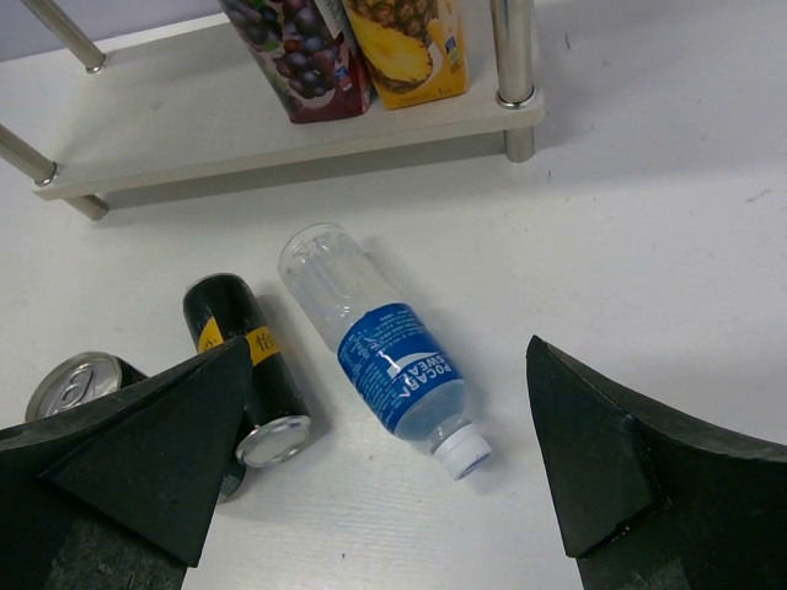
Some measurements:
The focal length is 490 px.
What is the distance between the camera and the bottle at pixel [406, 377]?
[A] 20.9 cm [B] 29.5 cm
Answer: B
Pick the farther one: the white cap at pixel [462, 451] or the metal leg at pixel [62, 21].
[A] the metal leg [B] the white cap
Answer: A
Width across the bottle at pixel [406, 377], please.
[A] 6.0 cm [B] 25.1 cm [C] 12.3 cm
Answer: A
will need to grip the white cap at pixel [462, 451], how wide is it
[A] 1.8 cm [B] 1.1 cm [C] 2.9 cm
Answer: C
